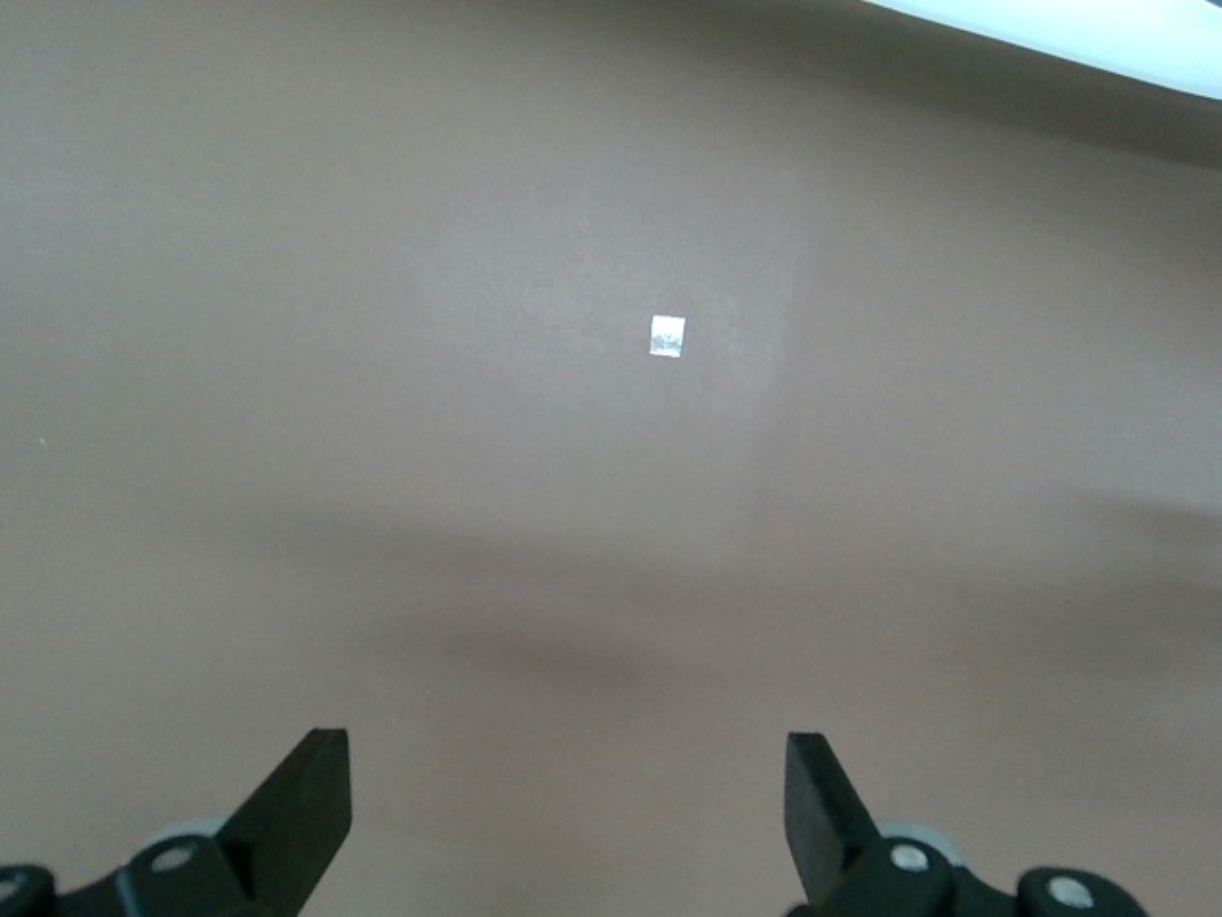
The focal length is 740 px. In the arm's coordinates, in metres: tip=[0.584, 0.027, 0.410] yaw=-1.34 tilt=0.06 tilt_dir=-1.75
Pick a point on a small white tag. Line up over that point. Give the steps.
Small white tag: at (669, 325)
Where the gripper would land: (576, 489)
Offset right in the picture ≈ 0.073 m
Offset up in the picture ≈ 0.124 m
Picture right, in the arm's axes = (cos(yaw), sin(yaw)) = (cos(-1.34), sin(-1.34)) = (0.229, -0.973)
Picture up, in the arm's axes = (-sin(yaw), cos(yaw)) = (0.973, 0.229)
Move = offset right * picture right + offset up * picture up = 0.073 * (0.229, -0.973) + 0.124 * (0.973, 0.229) = (0.137, -0.043) m
Target = tip + move = (0.584, 0.027) + (0.137, -0.043) = (0.721, -0.016) m
Distance to move = sqrt(0.137^2 + (-0.043)^2) = 0.144 m
Lined up before the move (within 0.02 m)? 0.144 >= 0.02, so no
